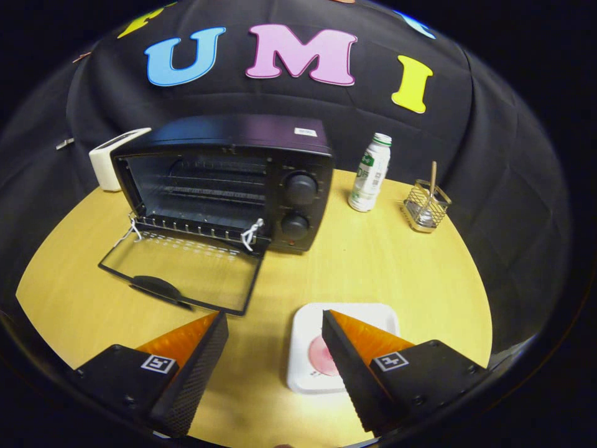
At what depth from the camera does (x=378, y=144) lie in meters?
0.362

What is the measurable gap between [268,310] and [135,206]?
30.3 cm

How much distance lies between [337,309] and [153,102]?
3.048ft

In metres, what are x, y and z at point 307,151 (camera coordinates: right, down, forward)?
(0.011, -0.089, 0.205)

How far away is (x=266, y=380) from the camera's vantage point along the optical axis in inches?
6.46

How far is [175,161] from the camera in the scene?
35.2cm

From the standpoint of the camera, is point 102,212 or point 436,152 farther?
point 436,152

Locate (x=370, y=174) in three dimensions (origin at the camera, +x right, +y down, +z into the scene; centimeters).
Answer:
(15.5, -12.0, 40.1)

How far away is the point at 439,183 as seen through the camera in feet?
2.718

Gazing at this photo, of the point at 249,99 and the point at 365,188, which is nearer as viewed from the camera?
the point at 365,188

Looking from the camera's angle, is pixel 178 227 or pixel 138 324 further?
pixel 178 227

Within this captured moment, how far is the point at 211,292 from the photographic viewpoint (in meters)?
0.253

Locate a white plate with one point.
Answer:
[310,330]

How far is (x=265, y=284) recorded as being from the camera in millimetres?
281

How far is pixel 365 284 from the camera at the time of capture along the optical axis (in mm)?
299

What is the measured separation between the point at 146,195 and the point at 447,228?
0.719 m

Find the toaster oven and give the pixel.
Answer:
(241, 180)

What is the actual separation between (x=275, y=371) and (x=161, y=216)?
31.8cm

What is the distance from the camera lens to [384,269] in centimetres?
32.7
